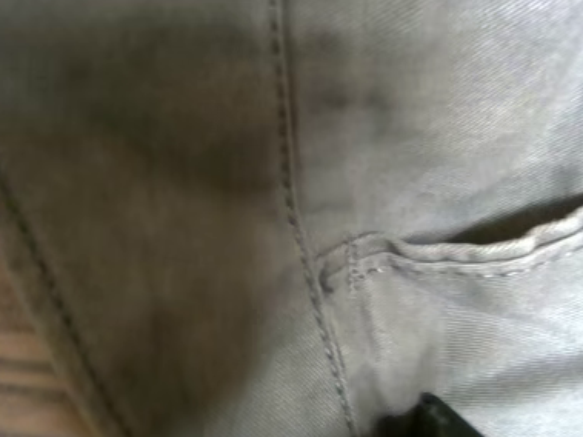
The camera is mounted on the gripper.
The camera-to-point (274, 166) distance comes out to 9.4 cm.
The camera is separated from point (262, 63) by 9.2 cm.
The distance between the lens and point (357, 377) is 9.8 cm.
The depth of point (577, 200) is 9.9 cm.
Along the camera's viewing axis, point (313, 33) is 9.1 cm out.
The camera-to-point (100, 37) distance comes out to 9.0 cm.
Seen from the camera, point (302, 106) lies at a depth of 9.3 cm.
